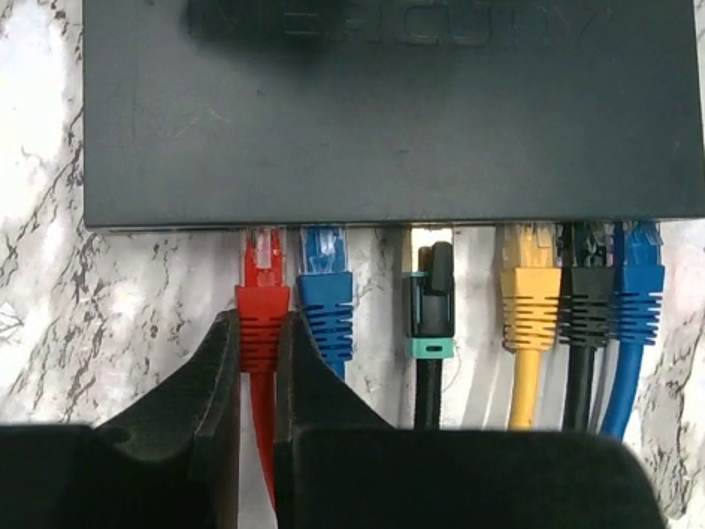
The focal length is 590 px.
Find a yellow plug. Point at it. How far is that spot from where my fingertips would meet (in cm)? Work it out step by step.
Where the fingertips would meet: pixel (265, 326), depth ≈ 14.9 cm
Yellow plug: pixel (530, 278), depth ≈ 15.3 cm
Ahead = object depth - fingertip depth = 15.3 - 14.9 = 0.4 cm
Right of the fingertips ≈ 7.0 cm
Down from the fingertips ≈ -1.2 cm
Straight-line distance = sqrt(ahead^2 + right^2 + down^2) = sqrt(0.4^2 + 7.0^2 + (-1.2)^2) = 7.1 cm
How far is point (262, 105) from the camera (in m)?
0.137
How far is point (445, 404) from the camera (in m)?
0.165
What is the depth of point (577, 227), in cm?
15.6
